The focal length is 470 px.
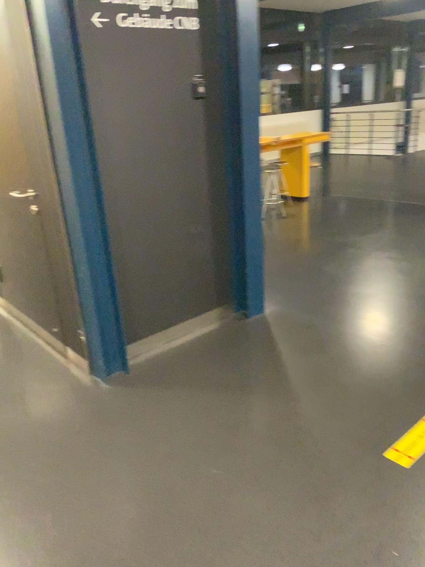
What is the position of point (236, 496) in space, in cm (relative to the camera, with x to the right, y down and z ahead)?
(10, 84, 181)

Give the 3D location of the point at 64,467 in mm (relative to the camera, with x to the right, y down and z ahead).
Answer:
(-631, 814, 2018)

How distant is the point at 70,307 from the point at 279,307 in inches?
57.2

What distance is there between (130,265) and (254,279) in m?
0.90

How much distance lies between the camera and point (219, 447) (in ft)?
6.79

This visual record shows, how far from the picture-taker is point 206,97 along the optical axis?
2.74m

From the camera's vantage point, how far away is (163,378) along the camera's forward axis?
262cm

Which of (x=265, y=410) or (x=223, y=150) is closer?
(x=265, y=410)

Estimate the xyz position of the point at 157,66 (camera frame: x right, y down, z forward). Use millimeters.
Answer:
(-287, -1114, 2490)

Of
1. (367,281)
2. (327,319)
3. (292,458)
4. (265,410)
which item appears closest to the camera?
(292,458)

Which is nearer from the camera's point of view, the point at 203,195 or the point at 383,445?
the point at 383,445

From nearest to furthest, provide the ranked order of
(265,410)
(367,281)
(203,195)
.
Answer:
1. (265,410)
2. (203,195)
3. (367,281)

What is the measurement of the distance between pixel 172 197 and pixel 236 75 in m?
0.83

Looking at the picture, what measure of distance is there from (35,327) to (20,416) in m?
1.09

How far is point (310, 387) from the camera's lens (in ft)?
8.03

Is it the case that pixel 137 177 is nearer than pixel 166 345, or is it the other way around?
pixel 137 177

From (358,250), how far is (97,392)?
2947 mm

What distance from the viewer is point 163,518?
1.74 m

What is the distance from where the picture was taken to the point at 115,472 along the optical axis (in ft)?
6.47

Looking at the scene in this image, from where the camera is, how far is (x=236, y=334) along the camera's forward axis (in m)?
3.06

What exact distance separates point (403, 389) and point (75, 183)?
1.94 metres

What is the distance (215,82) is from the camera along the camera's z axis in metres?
2.77

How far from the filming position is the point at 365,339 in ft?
9.48
